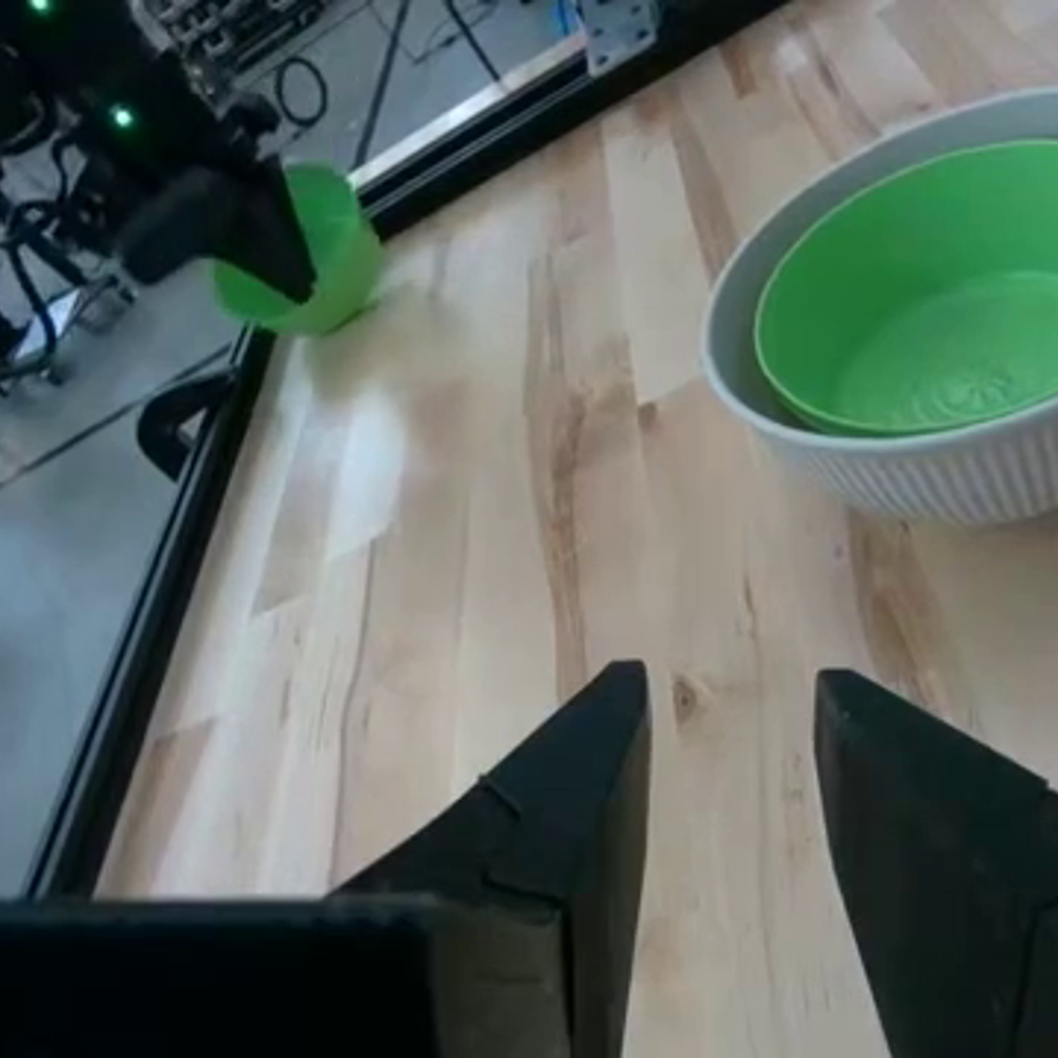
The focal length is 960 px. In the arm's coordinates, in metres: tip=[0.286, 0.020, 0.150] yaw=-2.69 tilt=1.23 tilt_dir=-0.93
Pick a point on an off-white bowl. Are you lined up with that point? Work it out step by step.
Off-white bowl: at (1021, 456)
Going straight down, the gripper lands: below the image
Offset right in the image ≈ 0.047 m
Offset up in the image ≈ 0.113 m
Image right, in the arm's axes = (cos(yaw), sin(yaw)) = (cos(-2.69), sin(-2.69)) = (-0.900, -0.436)
Image up, in the arm's axes = (-sin(yaw), cos(yaw)) = (0.436, -0.900)
Move = offset right × image right + offset up × image up = 0.047 × (-0.900, -0.436) + 0.113 × (0.436, -0.900) = (0.007, -0.122) m
New position = tip + move = (0.286, 0.020) + (0.007, -0.122) = (0.293, -0.102) m
Distance to move = √(0.007² + (-0.122)²) = 0.122 m
Lined up (within 0.02 m)? 0.122 ≥ 0.02, so no
